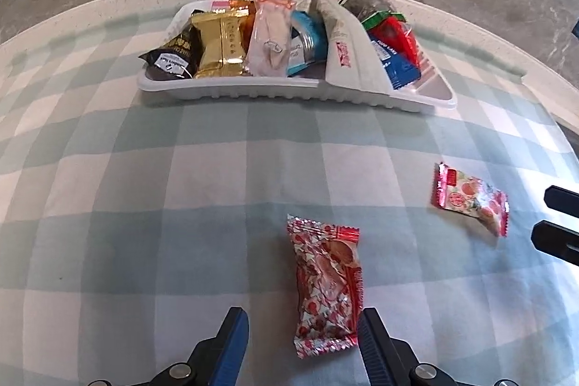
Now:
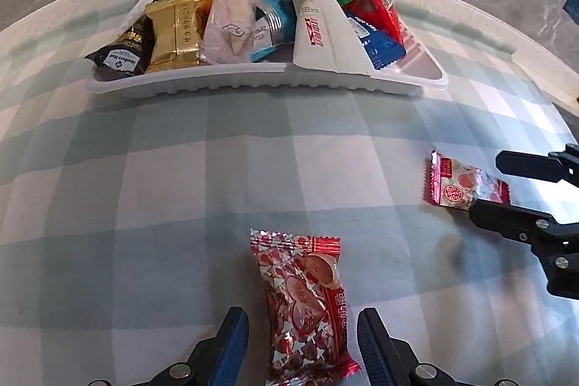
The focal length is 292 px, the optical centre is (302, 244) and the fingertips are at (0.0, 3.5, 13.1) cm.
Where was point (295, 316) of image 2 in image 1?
[322, 284]
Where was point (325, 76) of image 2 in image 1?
[351, 93]
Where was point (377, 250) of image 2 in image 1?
[390, 241]
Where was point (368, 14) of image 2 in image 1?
[389, 39]
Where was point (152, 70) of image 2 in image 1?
[200, 76]
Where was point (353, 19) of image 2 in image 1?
[376, 42]
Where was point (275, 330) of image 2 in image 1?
[304, 296]
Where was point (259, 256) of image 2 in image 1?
[294, 236]
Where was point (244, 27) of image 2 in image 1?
[282, 44]
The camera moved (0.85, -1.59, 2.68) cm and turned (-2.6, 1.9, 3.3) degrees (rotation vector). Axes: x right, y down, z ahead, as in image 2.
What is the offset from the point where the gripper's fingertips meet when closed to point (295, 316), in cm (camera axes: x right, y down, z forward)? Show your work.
Match in image 1: (322, 284)
Lens distortion: small
Corrected for the turn = (322, 284) rotated by (2.6, -1.9, -3.3) degrees = (314, 270)
Parallax in y = 270 - 316 = -46 px
Pixels from centre = 270 - 244 = 26 px
Depth = (focal length * move down - pixels from centre * move ahead) / parallax = (292 * (-1.59) - 26 * 2.68) / (-46) = (-464.28 - 69.68) / (-46) = -533.96 / (-46) = 11.6 cm
Right of the camera = (x - centre x) * depth / focal length = (295 - 302) * 11.6 / 292 = -0.3 cm
Down from the camera = (y - centre y) * depth / focal length = (316 - 244) * 11.6 / 292 = 2.9 cm
From the fingertips = (right, down, depth) - fingertips = (-0.3, 2.9, 11.6) - (0.0, 3.5, 13.1) = (-0.3, -0.6, -1.5) cm
Is that point where the fingertips would close? yes
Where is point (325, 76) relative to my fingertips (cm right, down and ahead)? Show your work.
Match in image 1: (351, 93)
Lens distortion: too large to triangulate
Depth ~ 17.7 cm
Right of the camera ~ 1.6 cm
Down from the camera ~ -11.6 cm
From the fingertips = (right, down, depth) - fingertips = (1.6, -11.6, 17.7) - (0.0, 3.5, 13.1) = (1.6, -15.1, 4.6) cm
Is that point where the fingertips would close? no
